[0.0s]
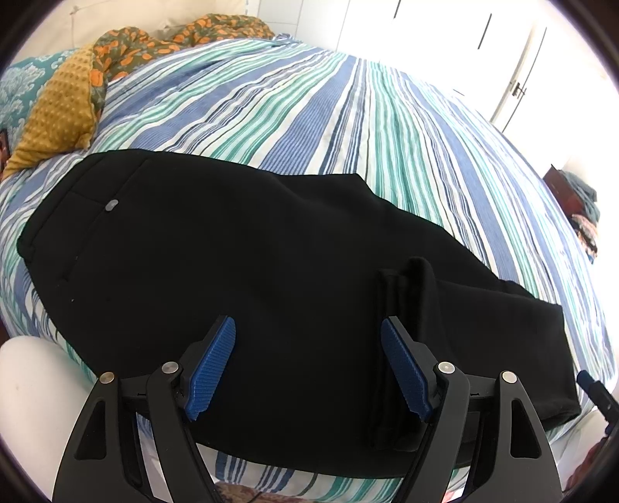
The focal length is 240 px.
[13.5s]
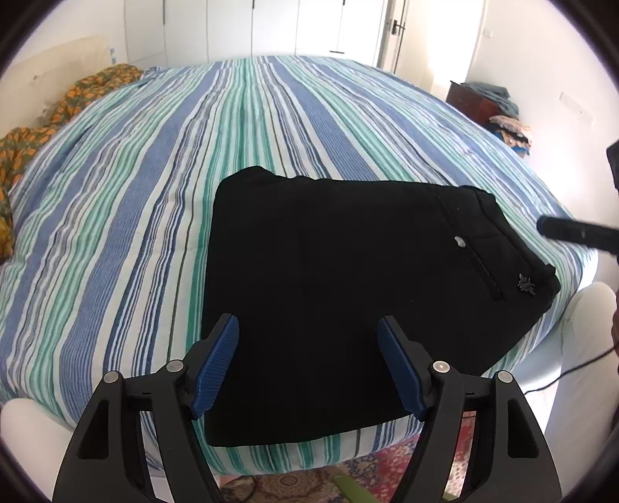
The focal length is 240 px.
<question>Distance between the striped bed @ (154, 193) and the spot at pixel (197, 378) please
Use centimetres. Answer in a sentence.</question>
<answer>The distance is about 29.6 cm.</answer>
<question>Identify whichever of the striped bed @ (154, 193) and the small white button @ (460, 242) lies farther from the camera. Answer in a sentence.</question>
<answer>It's the striped bed.</answer>
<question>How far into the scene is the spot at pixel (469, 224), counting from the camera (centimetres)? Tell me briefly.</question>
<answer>19.1 cm.</answer>
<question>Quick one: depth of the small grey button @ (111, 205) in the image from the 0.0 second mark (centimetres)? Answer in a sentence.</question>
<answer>The depth is 13.0 cm.</answer>
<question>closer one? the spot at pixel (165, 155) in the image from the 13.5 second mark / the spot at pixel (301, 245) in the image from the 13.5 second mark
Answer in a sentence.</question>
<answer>That would be the spot at pixel (301, 245) in the image from the 13.5 second mark.</answer>
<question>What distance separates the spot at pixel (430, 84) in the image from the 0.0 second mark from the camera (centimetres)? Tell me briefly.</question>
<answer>Close to 106.1 cm.</answer>
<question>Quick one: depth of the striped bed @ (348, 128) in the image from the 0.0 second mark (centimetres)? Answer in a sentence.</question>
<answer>That's 35.6 cm.</answer>
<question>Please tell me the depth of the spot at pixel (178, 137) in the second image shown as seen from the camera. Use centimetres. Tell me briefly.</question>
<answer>Maybe 36.5 cm.</answer>
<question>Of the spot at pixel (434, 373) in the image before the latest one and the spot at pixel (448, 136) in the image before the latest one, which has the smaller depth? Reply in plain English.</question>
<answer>The spot at pixel (434, 373) in the image before the latest one, by the look of it.</answer>
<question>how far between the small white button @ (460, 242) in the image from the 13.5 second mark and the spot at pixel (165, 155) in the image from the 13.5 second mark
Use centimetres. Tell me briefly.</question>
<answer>About 43.6 cm, straight-line.</answer>
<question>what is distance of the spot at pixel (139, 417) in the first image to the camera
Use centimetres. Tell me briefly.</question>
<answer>Depth: 9.4 cm.</answer>
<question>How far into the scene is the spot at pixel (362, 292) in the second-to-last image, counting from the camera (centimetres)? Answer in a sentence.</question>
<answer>It's 15.7 cm away.</answer>
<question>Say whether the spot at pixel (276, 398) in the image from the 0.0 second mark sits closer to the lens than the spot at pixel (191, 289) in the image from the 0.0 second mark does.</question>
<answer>Yes</answer>
